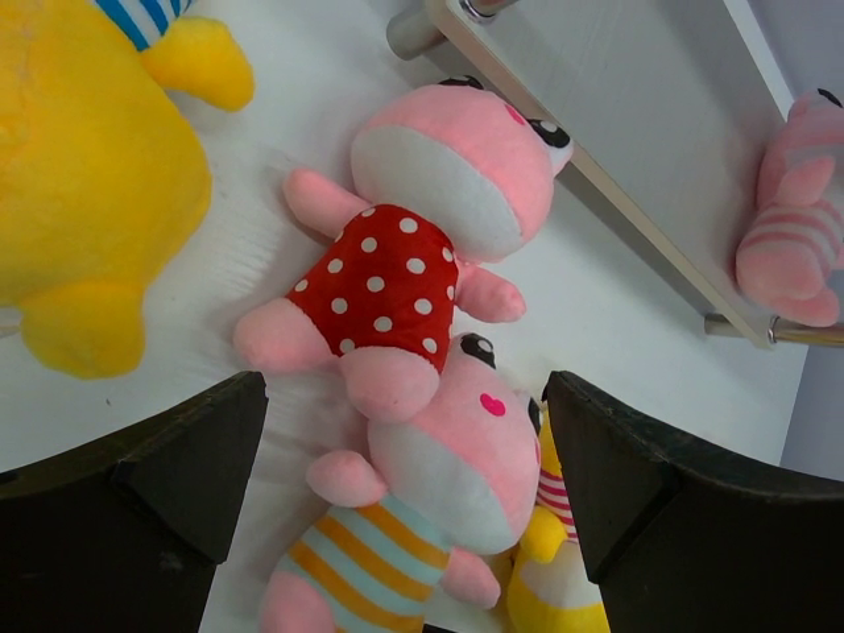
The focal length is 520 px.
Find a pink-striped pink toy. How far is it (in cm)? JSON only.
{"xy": [789, 251], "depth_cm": 39.0}
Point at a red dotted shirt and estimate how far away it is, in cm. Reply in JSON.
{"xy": [379, 290], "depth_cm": 23.9}
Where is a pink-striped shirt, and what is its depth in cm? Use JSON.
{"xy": [551, 495], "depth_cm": 35.6}
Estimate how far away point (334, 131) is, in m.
0.283
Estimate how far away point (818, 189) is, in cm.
39.7
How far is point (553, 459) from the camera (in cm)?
35.1
